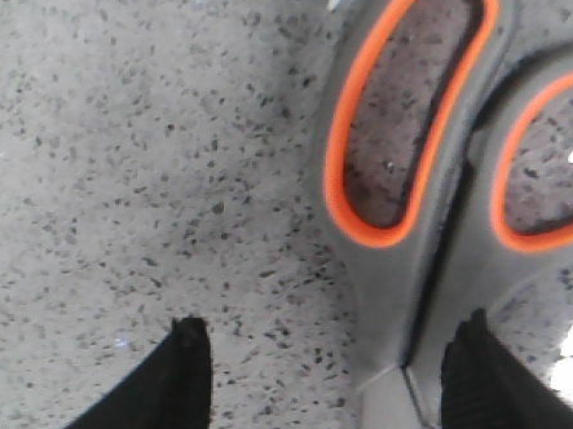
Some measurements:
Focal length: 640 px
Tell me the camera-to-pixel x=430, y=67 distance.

about 15.0 centimeters

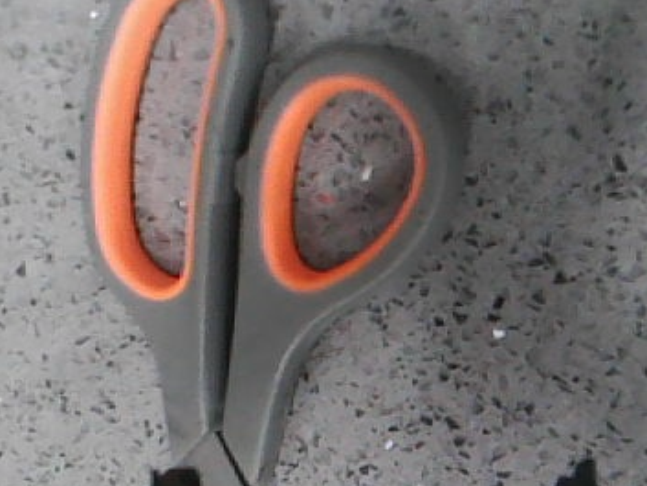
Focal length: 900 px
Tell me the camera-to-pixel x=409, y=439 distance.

about 18.2 centimeters

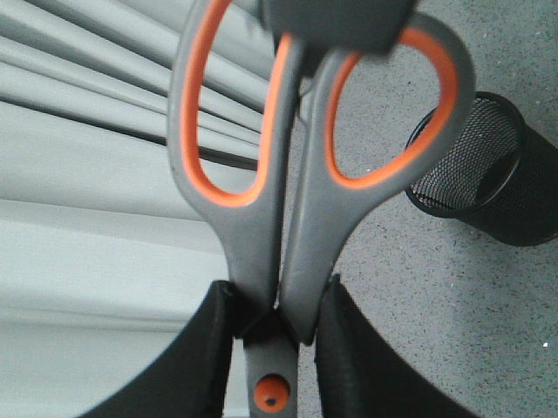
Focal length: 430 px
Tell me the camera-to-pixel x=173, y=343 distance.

about 8.2 centimeters

